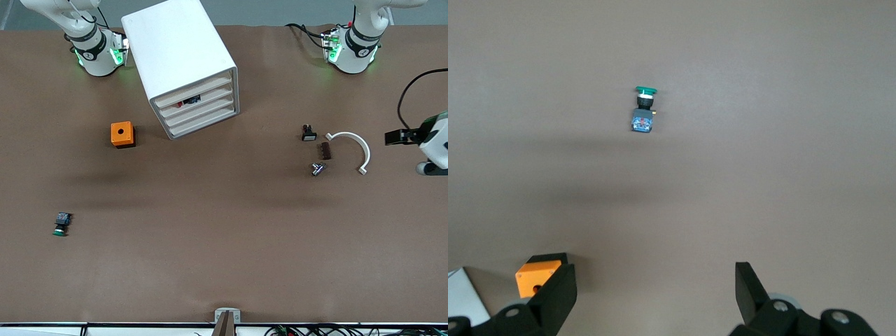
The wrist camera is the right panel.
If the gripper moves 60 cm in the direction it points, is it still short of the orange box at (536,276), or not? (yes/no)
No.

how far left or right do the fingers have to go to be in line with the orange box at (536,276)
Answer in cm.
left 23.6

